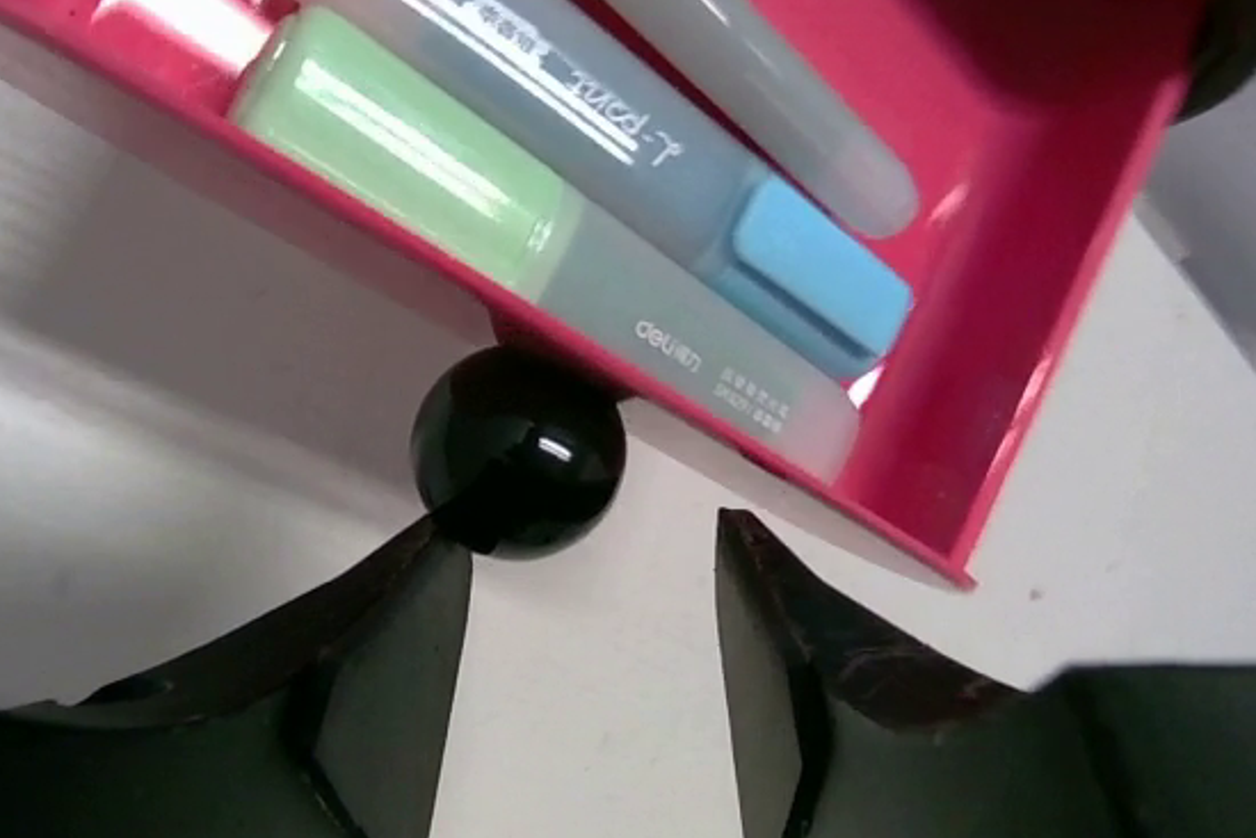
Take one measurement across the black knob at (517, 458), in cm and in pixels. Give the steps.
True size ≈ 3.3 cm
Opposite edges: (419, 416), (612, 499)
Apparent size = sqrt((612 - 419)^2 + (499 - 416)^2) = 210 px
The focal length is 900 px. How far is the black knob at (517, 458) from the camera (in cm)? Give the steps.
Depth = focal length * true size / apparent size = 900 * 3.3 / 210 = 14.1 cm
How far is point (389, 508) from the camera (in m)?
0.256
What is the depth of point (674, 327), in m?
0.155
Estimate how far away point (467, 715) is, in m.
0.270
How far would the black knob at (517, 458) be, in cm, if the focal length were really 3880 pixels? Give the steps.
Depth = focal length * true size / apparent size = 3880 * 3.3 / 210 = 61.0 cm
